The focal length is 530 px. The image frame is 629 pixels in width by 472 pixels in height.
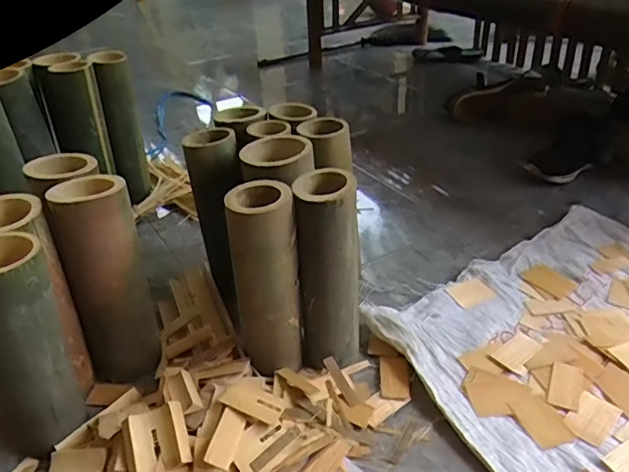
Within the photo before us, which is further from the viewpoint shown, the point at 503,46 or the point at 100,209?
the point at 503,46

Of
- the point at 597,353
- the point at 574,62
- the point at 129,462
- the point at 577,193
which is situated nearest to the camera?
the point at 129,462

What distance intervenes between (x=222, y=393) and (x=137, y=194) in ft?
1.968

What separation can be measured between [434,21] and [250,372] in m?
2.230

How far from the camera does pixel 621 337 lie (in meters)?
0.786

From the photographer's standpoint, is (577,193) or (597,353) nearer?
(597,353)

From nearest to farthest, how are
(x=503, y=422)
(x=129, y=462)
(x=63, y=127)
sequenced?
(x=129, y=462), (x=503, y=422), (x=63, y=127)

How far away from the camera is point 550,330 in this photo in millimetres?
813

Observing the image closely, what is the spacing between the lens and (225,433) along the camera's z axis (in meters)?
0.613

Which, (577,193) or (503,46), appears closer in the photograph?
(577,193)

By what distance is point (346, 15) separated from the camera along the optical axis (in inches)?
85.03

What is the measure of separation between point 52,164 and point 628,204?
3.720 ft

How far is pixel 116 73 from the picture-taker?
1009mm

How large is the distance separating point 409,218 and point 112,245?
63.4 centimetres

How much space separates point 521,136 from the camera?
4.456 ft

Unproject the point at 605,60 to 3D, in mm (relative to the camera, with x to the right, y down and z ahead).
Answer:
(951, -575, 1741)

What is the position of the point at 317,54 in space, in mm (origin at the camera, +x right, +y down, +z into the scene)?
(10, -714, 2097)

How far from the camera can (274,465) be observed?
615mm

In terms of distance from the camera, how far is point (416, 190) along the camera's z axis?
3.870 ft

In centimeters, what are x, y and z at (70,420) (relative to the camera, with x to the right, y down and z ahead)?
(-30.1, 22.8, 65.6)

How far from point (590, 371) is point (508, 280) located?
0.716ft

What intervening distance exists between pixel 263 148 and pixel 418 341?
35.7 centimetres

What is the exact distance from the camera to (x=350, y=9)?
212.4 centimetres
